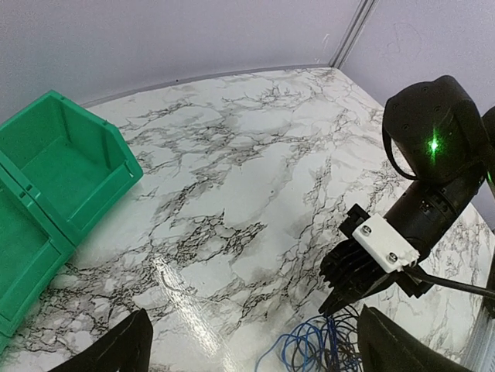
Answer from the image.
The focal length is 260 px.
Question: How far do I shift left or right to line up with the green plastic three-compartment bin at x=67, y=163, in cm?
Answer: Left 25.6 centimeters.

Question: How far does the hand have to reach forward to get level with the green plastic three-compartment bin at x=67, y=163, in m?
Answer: 0.222 meters.

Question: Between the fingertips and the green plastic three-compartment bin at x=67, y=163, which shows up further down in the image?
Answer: The fingertips.

